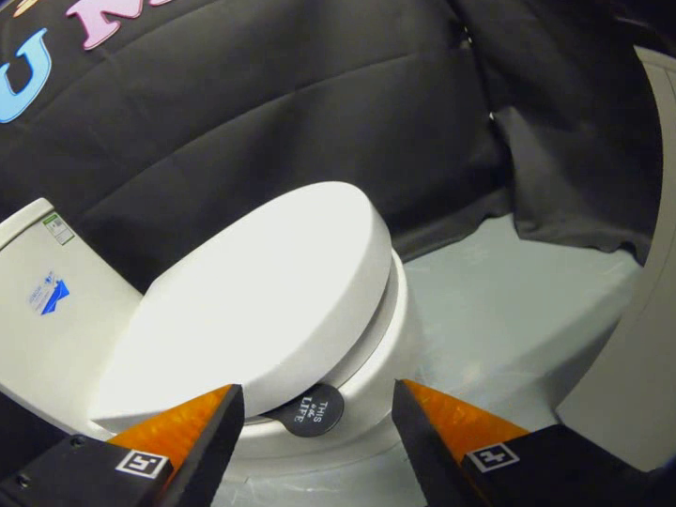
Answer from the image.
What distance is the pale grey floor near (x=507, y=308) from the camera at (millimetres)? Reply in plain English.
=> 818 millimeters.
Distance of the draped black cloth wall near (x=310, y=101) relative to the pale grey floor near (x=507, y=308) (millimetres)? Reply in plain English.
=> Roughly 886 millimeters.
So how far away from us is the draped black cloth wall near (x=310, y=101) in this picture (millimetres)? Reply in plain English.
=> That's 691 millimeters.
